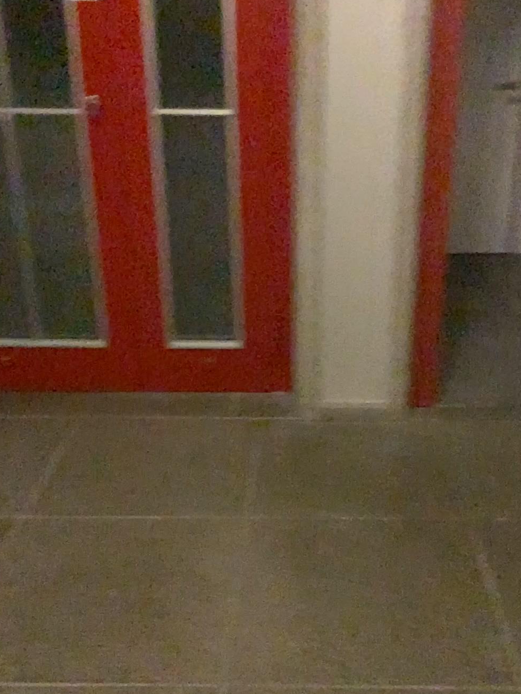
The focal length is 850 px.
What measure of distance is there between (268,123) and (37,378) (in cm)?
135

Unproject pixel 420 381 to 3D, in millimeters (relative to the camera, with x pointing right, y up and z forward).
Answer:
(608, -133, 3190)

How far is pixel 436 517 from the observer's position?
2.48 metres

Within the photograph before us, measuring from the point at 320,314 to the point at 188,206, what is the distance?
0.64 m

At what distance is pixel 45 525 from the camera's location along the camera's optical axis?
2.49 metres

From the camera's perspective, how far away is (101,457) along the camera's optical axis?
2.87 m

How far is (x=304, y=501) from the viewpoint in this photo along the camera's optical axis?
2.59 meters

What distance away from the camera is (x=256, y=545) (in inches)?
93.7

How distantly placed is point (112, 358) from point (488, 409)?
4.81 ft

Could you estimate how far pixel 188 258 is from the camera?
3.24 metres

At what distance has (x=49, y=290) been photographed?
3.32m

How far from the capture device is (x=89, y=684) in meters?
1.88

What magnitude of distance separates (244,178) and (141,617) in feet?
5.40

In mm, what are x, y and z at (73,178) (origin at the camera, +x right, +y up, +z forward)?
(-679, 611, 3142)

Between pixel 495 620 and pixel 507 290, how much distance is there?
282cm

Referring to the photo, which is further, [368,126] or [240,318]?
[240,318]

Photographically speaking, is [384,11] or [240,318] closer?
[384,11]

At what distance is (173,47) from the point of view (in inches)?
118

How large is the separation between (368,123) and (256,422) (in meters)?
1.12

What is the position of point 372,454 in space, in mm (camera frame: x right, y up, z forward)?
(382, -365, 2862)
